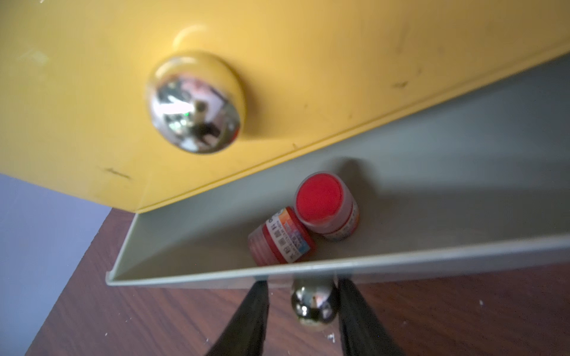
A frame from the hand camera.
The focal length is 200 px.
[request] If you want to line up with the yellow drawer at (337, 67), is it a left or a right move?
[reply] Right.
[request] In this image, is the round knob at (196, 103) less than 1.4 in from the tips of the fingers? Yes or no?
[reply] No.
